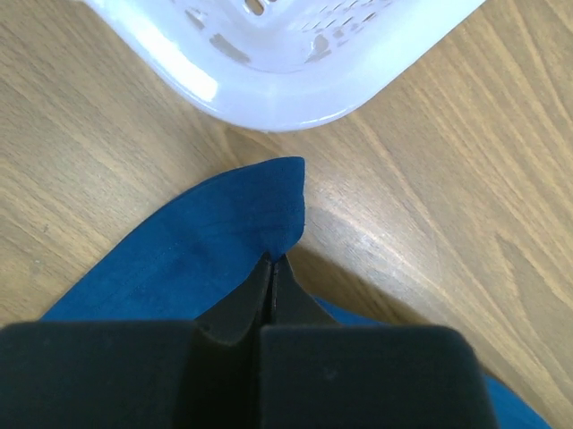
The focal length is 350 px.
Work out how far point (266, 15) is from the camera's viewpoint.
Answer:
6.6 inches
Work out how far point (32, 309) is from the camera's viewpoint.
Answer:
7.8 inches
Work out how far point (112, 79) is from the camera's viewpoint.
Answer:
6.8 inches
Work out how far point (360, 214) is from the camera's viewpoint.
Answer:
8.3 inches
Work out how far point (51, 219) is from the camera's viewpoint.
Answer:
7.4 inches
